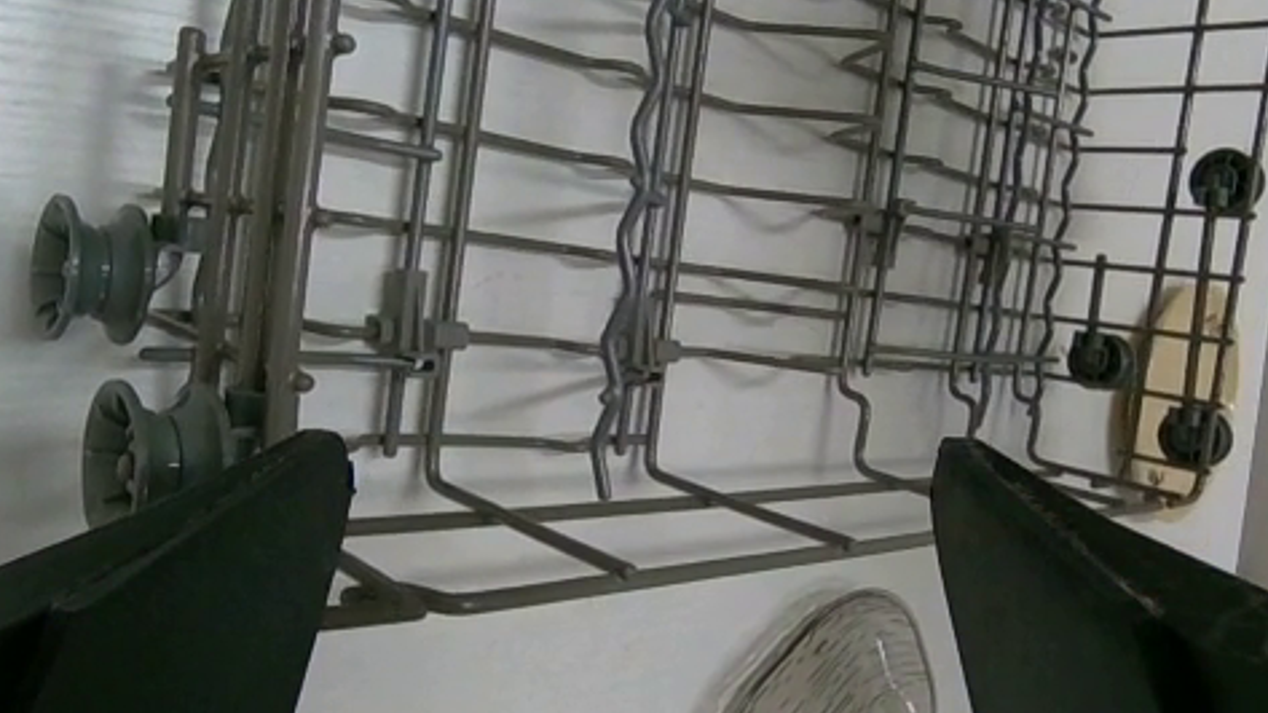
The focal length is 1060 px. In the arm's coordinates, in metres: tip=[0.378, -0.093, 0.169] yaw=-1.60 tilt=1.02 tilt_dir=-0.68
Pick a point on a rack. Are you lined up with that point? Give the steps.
Rack: at (695, 54)
Where the gripper would land if lowered vertically: (210, 343)
Gap right in the image ≈ 0.162 m
Gap up in the image ≈ 0.084 m
Image right, in the arm's axes = (cos(yaw), sin(yaw)) = (cos(-1.60), sin(-1.60)) = (-0.029, -1.000)
Image up, in the arm's axes = (-sin(yaw), cos(yaw)) = (1.000, -0.029)
Move = gap right × image right + gap up × image up = 0.162 × (-0.029, -1.000) + 0.084 × (1.000, -0.029) = (0.079, -0.164) m
Target = tip + move = (0.378, -0.093) + (0.079, -0.164) = (0.457, -0.257) m
Distance to move = √(0.079² + (-0.164)²) = 0.182 m
Lined up (within 0.02 m)? 0.182 ≥ 0.02, so no
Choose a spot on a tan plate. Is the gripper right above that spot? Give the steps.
Tan plate: at (1164, 355)
Where the gripper would land if lowered vertically: (210, 343)
Gap right in the image ≈ 0.427 m
Gap up in the image ≈ -0.040 m
Image right, in the arm's axes = (cos(yaw), sin(yaw)) = (cos(-1.60), sin(-1.60)) = (-0.029, -1.000)
Image up, in the arm's axes = (-sin(yaw), cos(yaw)) = (1.000, -0.029)
Move = gap right × image right + gap up × image up = 0.427 × (-0.029, -1.000) + (-0.040) × (1.000, -0.029) = (-0.052, -0.426) m
Target = tip + move = (0.378, -0.093) + (-0.052, -0.426) = (0.326, -0.519) m
Distance to move = √((-0.052)² + (-0.426)²) = 0.429 m
Lined up (within 0.02 m)? 0.429 ≥ 0.02, so no
